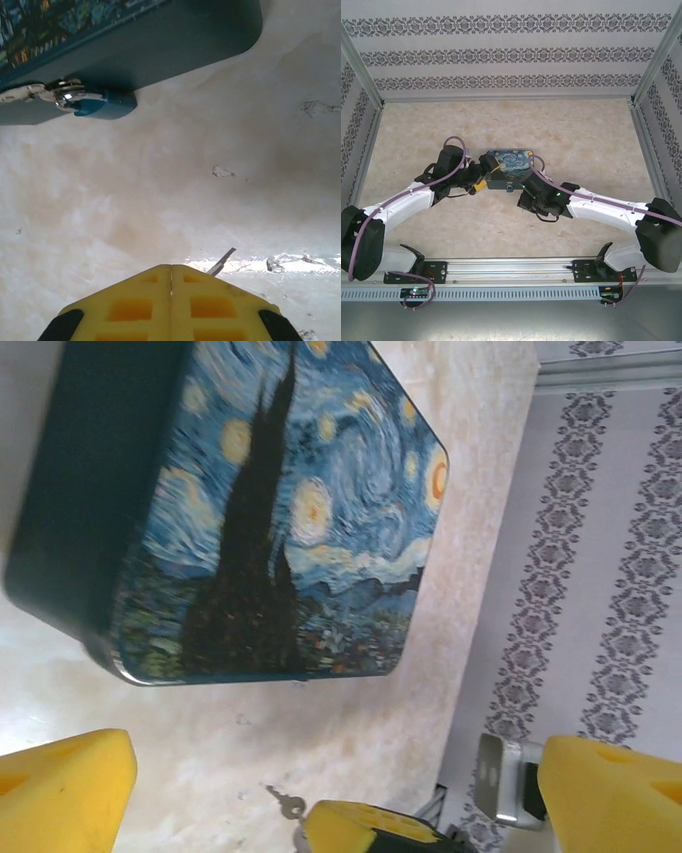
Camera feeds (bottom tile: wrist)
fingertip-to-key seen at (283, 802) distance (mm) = 248
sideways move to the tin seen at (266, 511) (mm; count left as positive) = 22
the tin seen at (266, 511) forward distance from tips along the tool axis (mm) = 58
